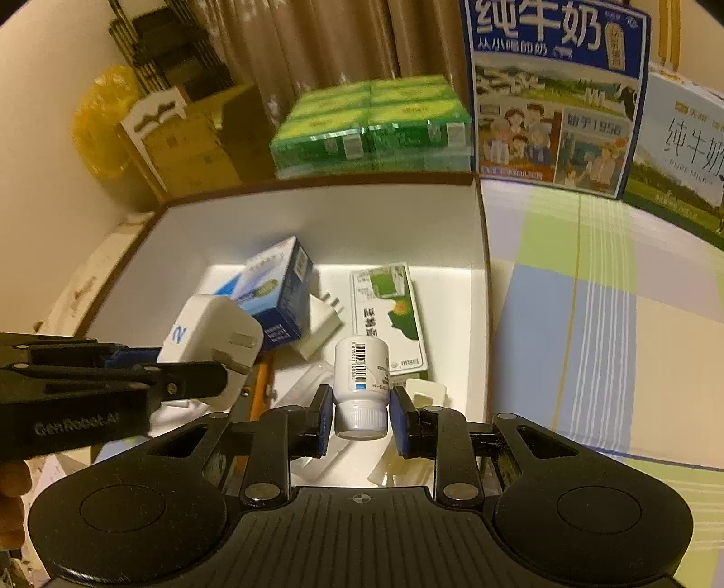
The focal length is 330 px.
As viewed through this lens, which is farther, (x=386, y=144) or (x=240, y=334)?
(x=386, y=144)

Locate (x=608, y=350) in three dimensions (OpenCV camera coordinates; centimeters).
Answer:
(22.6, 3.6, 24.9)

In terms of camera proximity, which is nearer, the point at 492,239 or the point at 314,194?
the point at 314,194

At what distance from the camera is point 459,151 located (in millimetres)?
386

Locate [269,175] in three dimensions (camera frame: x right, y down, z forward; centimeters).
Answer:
(-33.1, -48.4, 111.7)

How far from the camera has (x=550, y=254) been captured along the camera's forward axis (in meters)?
0.328

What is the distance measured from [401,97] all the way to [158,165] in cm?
102.1

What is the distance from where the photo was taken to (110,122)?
2.838ft

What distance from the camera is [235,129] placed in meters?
0.893

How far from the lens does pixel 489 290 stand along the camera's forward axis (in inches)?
7.25

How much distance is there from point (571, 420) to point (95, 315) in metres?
0.437

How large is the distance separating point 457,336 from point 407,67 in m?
1.206

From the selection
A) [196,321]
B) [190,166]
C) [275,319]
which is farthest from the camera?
[190,166]

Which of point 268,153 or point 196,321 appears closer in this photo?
point 196,321

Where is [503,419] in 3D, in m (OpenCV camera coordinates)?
(0.040, 0.030, 0.086)

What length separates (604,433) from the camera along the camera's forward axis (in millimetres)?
210

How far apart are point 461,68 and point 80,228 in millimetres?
1728

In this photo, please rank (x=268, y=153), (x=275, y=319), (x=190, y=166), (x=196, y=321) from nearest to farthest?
(x=196, y=321) → (x=275, y=319) → (x=190, y=166) → (x=268, y=153)

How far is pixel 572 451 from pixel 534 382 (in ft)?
0.696

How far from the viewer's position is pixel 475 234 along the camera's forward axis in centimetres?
27.5

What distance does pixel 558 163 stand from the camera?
35.8cm

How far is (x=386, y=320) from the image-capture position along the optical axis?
28.1 centimetres

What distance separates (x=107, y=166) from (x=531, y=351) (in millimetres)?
1523
